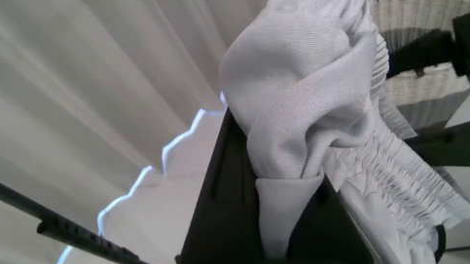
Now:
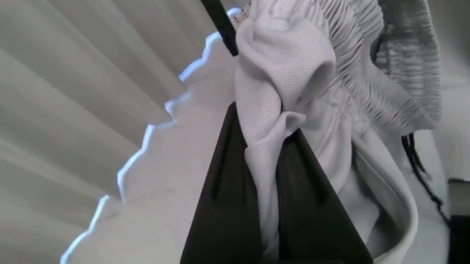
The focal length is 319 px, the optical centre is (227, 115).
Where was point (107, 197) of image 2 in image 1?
[150, 168]
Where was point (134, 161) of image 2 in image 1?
[181, 140]
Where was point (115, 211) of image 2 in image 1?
[154, 183]
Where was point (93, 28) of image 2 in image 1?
[175, 10]
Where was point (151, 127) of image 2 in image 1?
[202, 112]
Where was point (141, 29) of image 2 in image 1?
[217, 19]
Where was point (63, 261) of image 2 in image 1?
[100, 217]
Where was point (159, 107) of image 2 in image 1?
[214, 95]
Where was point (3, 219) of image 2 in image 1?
[61, 167]
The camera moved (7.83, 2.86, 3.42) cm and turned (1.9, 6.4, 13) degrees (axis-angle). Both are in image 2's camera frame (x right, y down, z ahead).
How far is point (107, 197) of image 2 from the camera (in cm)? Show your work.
Same point in image 1: (150, 168)
Lens distortion: small
Corrected for the turn = (150, 168) rotated by (-1.9, -6.4, -13) degrees = (127, 201)
Shift in x = 127 - 107 = 20 px
Pixels from centre = 127 - 227 = -100 px
Depth = (focal length · move right - pixels from centre · move ahead) / shift = (319 · 7.83 - (-100) · 3.42) / 20 = (2497.77 - (-342)) / 20 = 2839.77 / 20 = 142.0 cm
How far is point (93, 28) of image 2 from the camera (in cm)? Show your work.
Same point in image 1: (175, 10)
Lens distortion: small
Corrected for the turn = (175, 10) rotated by (-1.9, -6.4, -13) degrees = (117, 37)
Shift in x = 117 - 93 = 24 px
Pixels from centre = 117 - 227 = -110 px
Depth = (focal length · move right - pixels from centre · move ahead) / shift = (319 · 7.83 - (-110) · 3.42) / 24 = (2497.77 - (-376.2)) / 24 = 2873.97 / 24 = 119.7 cm
